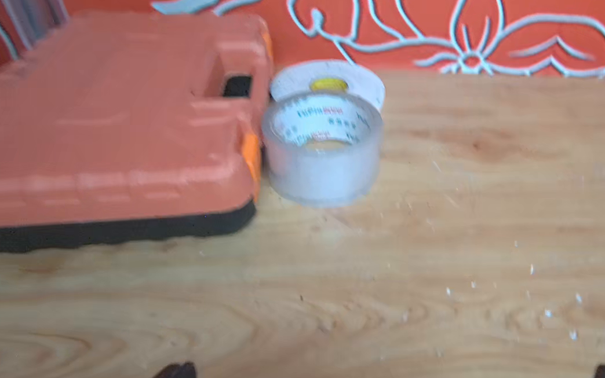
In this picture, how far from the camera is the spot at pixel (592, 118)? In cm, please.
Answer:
about 37.5 centimeters
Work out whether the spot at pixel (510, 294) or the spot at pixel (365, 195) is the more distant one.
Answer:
the spot at pixel (365, 195)
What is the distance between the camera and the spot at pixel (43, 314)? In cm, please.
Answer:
about 26.3 centimeters
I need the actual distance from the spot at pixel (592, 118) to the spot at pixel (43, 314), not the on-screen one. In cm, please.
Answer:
about 49.7 centimeters
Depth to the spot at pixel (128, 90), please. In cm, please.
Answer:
about 33.0 centimeters
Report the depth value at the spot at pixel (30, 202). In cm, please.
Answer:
about 25.9 centimeters
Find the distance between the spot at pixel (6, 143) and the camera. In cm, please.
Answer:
about 28.1 centimeters
